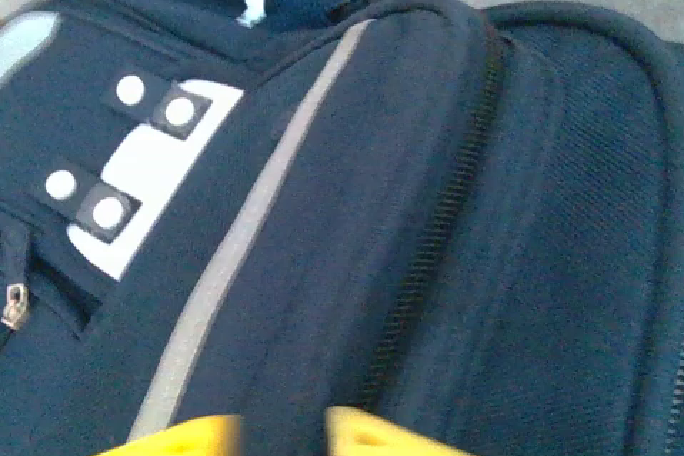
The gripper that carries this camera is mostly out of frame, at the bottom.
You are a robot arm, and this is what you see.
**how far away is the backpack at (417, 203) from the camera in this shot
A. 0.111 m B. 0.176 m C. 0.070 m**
A. 0.111 m

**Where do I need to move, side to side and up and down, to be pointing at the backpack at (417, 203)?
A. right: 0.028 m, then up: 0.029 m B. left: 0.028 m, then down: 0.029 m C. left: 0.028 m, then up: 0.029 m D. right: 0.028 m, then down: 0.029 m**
A. right: 0.028 m, then up: 0.029 m

